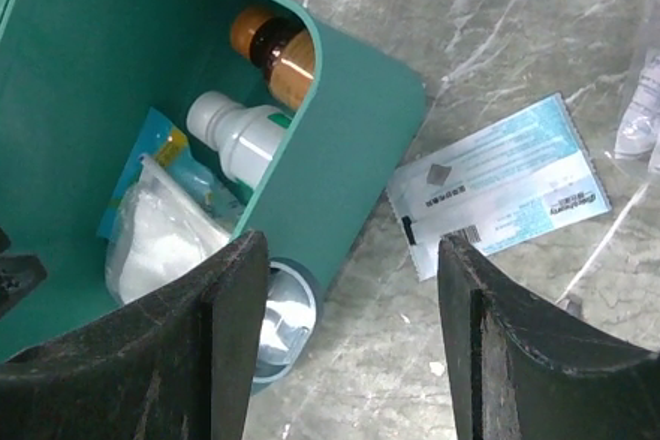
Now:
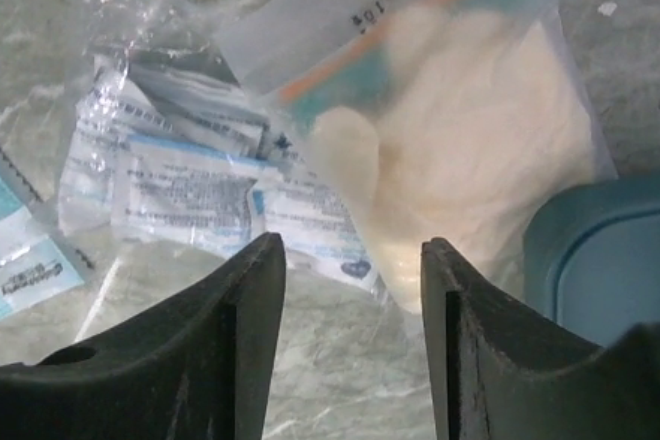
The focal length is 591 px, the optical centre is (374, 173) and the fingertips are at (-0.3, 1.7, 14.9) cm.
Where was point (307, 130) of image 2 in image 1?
out of view
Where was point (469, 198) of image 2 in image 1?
out of view
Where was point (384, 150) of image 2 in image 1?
out of view
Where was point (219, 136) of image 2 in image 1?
out of view
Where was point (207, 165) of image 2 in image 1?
out of view
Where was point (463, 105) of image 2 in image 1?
out of view
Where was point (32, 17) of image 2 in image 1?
[608, 32]
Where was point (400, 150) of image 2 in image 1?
out of view
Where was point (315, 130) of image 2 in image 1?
out of view
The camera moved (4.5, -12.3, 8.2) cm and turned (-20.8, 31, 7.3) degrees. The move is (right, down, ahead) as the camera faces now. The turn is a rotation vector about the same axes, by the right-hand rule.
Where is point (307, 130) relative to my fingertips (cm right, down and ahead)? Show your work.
Match in image 1: out of view, so can't triangulate
Estimated depth ≈ 16.3 cm
Right of the camera = (x - centre x) * depth / focal length = (307 - 374) * 16.3 / 591 = -1.8 cm
Down from the camera = (y - centre y) * depth / focal length = (130 - 173) * 16.3 / 591 = -1.2 cm
Offset = (right, down, depth) - fingertips = (-1.8, -1.2, 16.3) - (-0.3, 1.7, 14.9) = (-1.5, -2.9, 1.4) cm
Between the fingers? no
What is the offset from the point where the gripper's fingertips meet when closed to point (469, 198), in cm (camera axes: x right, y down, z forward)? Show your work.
Match in image 1: out of view, so can't triangulate
Estimated depth ≈ 16.9 cm
Right of the camera = (x - centre x) * depth / focal length = (469 - 374) * 16.9 / 591 = 2.7 cm
Down from the camera = (y - centre y) * depth / focal length = (198 - 173) * 16.9 / 591 = 0.7 cm
Offset = (right, down, depth) - fingertips = (2.7, 0.7, 16.9) - (-0.3, 1.7, 14.9) = (3.0, -1.0, 2.0) cm
Between the fingers? no
